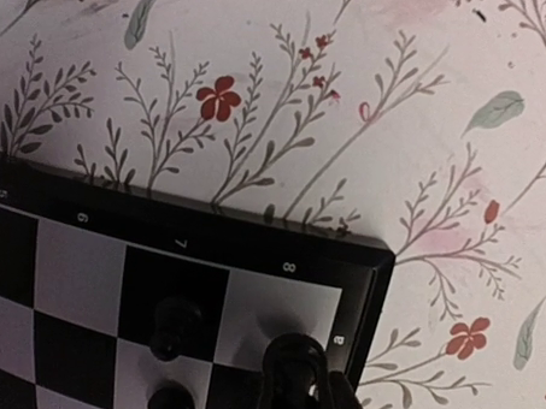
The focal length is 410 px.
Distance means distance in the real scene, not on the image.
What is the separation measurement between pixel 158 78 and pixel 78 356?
96mm

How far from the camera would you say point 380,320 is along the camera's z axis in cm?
13.6

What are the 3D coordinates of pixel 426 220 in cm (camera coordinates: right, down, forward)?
(5.1, 0.6, 13.0)

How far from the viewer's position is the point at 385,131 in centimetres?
12.6

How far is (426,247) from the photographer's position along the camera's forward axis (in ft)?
0.431

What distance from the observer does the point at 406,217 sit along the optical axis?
0.130m

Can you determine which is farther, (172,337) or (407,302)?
(407,302)

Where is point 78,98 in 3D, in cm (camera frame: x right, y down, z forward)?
(-6.6, -3.5, 12.6)

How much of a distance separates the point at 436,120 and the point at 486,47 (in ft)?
0.109

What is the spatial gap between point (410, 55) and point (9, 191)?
0.138 m

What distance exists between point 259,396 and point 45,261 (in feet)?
0.270

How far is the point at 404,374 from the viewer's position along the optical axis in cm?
13.9

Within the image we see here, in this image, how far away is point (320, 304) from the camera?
0.386 ft

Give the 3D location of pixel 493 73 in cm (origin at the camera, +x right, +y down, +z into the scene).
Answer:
(7.6, -4.4, 12.2)

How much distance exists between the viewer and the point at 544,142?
12.5 cm

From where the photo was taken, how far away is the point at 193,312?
115 millimetres

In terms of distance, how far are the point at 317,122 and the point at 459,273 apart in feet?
0.237

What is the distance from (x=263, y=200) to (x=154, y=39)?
64 millimetres

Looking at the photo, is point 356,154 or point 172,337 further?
point 356,154

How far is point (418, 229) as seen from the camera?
0.130m
